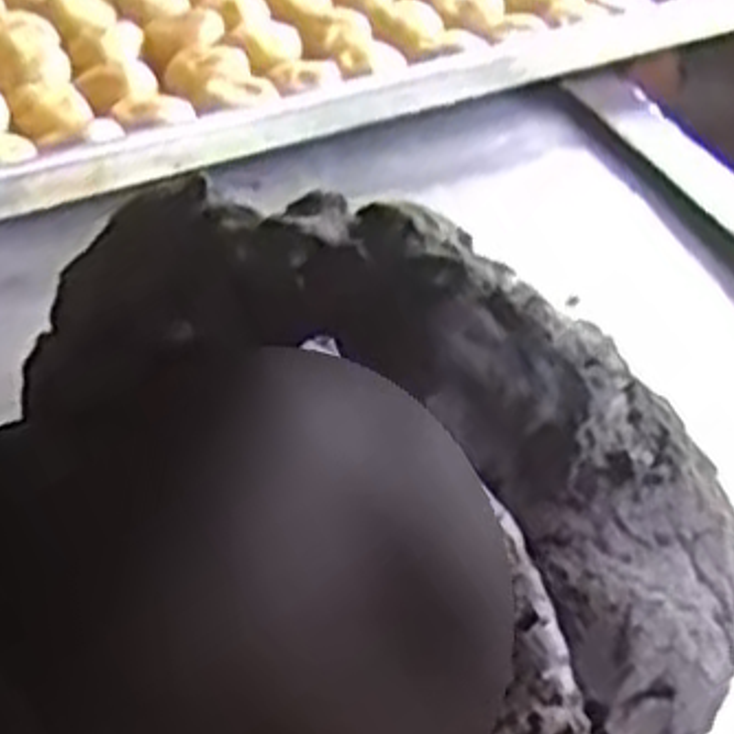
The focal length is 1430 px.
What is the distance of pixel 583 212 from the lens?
0.698 metres

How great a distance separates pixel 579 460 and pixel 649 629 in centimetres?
5.5

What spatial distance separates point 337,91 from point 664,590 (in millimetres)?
374

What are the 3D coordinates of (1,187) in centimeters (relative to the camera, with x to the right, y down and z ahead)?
(-15.2, -7.4, 59.5)

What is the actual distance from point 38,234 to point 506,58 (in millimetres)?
263

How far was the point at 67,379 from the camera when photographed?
464 mm

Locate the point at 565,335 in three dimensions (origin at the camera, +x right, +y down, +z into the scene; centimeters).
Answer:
(5.9, -0.9, 43.2)

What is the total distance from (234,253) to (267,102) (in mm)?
257

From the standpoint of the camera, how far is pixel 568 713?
35.4 cm

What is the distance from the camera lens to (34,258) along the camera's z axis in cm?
61.1

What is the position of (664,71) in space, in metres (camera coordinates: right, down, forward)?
(0.391, -0.387, 1.943)

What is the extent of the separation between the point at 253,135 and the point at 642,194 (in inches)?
7.72

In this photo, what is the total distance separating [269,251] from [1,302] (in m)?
0.202

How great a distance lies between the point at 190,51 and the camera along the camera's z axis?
71.5 cm

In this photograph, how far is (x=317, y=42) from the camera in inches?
29.07

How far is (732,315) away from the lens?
653 millimetres

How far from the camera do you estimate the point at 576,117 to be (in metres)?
0.763

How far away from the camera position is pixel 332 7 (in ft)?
2.534
